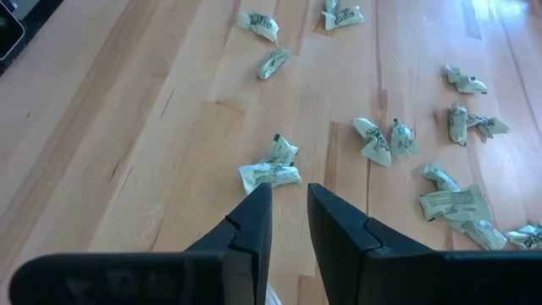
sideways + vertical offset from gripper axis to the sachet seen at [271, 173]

Shift 0.9 cm left and 4.7 cm down.

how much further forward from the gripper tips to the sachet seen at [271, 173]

12.3 cm forward.

